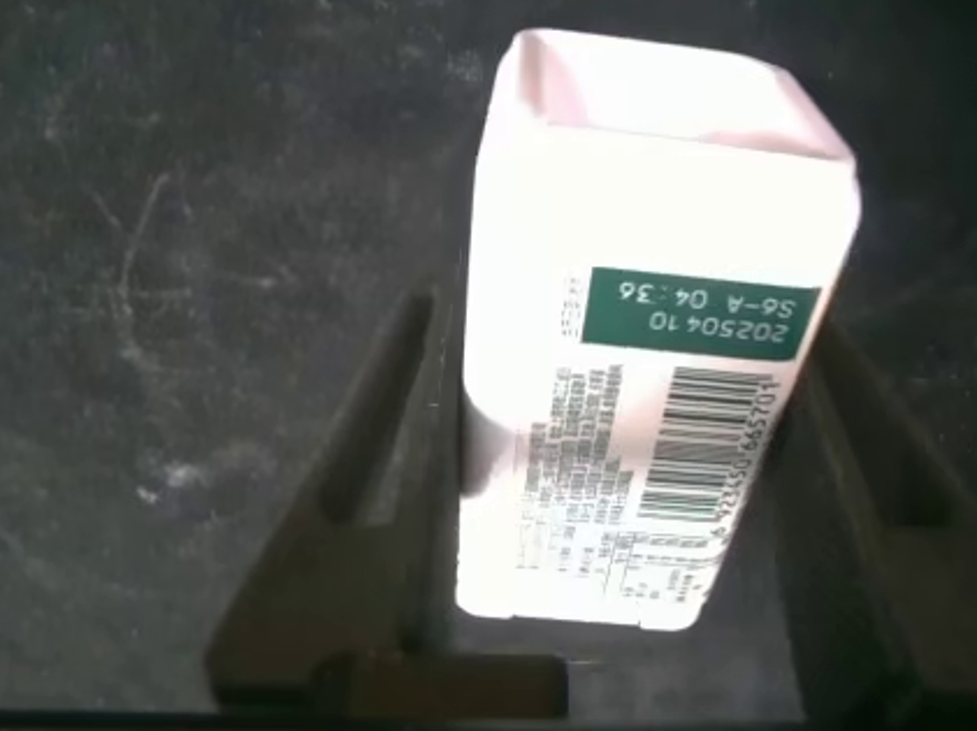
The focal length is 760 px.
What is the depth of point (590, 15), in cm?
10.0
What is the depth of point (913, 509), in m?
0.09
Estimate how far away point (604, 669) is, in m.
0.20
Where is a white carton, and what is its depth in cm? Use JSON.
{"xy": [669, 205], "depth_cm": 8.7}
